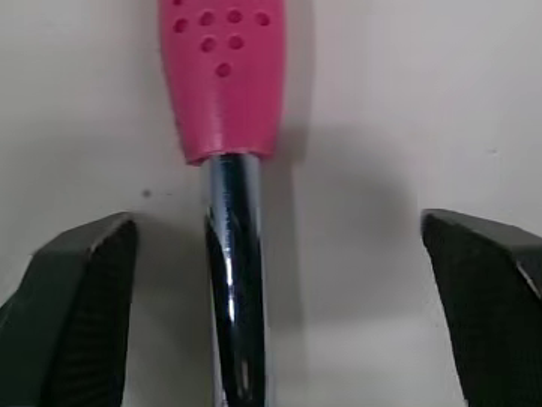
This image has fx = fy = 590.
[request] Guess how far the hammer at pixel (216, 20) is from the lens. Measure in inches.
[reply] 3.8in
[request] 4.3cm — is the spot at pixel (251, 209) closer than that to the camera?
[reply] nope
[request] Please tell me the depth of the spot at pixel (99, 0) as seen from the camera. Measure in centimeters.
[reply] 10.2cm
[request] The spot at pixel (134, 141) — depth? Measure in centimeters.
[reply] 10.0cm
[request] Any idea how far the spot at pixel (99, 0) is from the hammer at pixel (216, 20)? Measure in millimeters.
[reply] 23mm
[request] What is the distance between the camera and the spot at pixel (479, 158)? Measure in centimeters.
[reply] 11.0cm
